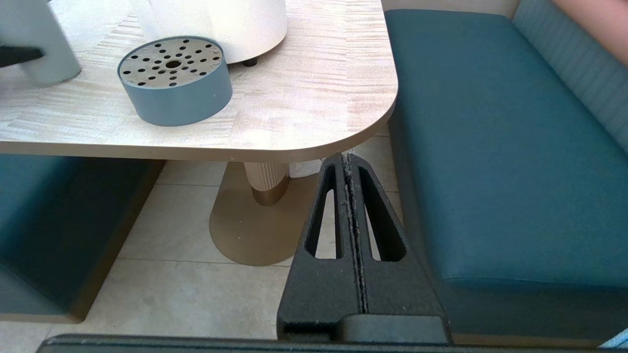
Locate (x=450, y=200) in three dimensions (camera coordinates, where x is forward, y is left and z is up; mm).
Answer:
(648, -277, -45)

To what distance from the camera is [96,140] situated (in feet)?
1.146

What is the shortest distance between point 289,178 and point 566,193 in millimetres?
853

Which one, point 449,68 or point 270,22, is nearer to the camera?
point 270,22

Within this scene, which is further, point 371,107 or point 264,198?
point 264,198

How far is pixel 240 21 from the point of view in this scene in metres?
0.403

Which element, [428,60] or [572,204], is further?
[428,60]

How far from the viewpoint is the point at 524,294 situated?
583mm

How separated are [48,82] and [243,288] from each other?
750 mm

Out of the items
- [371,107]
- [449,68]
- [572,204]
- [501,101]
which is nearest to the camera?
[371,107]

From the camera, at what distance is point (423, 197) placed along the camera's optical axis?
2.291 ft

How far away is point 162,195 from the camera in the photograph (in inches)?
48.74

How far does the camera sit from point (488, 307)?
0.643m

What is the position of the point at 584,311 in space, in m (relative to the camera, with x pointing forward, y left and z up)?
(0.624, -0.535, -0.265)

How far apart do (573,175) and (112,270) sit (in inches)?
51.86

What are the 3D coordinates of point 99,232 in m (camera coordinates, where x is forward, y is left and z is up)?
(0.924, 0.631, -0.159)

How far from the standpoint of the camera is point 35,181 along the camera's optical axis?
0.723 metres

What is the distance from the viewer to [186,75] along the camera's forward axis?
0.347 meters

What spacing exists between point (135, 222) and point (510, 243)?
1170 mm

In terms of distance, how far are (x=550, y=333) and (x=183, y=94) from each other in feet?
2.976

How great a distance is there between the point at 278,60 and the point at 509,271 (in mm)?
529

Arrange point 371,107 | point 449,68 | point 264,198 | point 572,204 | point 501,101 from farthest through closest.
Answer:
point 264,198
point 449,68
point 501,101
point 572,204
point 371,107

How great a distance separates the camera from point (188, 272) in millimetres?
1024
